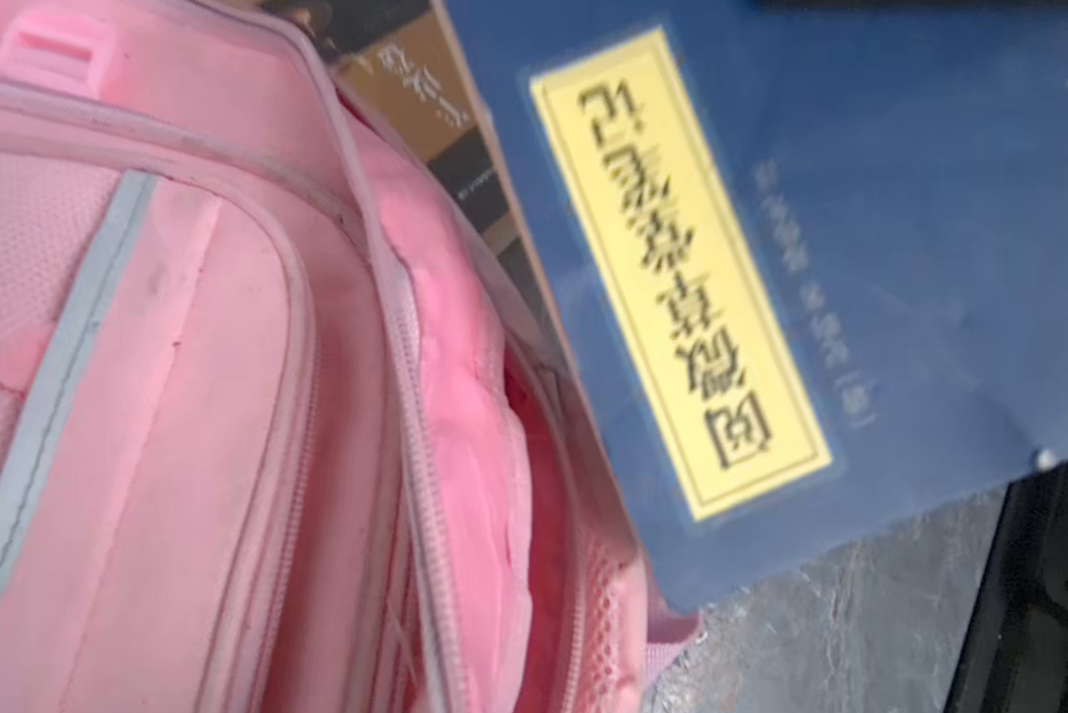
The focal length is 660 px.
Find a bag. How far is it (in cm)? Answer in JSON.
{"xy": [74, 512], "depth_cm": 14.0}
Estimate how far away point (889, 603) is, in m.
0.266
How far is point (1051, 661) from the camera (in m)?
0.270
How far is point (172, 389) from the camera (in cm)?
15.3
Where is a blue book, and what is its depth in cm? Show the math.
Location: (904, 244)
Edges: (521, 215), (1057, 7)
Size in pixels = sqrt((1057 - 521)^2 + (215 - 7)^2) = 575 px
Physical size: about 10.5 cm
Distance from the camera = focal length * physical size / size in pixels = 660 * 10.5 / 575 = 12.1 cm
